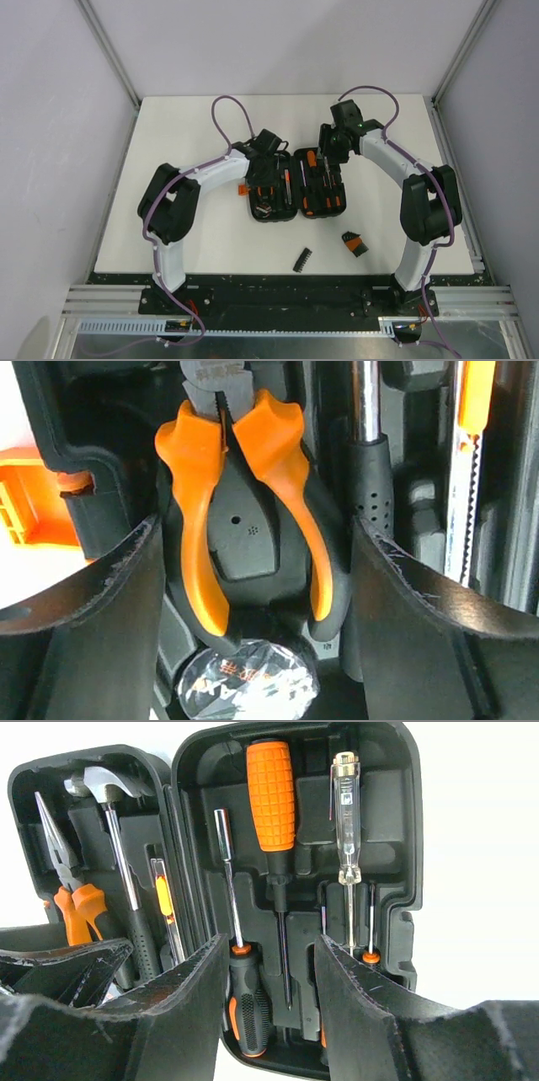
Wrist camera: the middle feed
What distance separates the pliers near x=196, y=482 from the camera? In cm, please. 13.2
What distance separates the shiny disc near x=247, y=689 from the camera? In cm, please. 18.1
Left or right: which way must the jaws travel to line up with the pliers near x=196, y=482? left
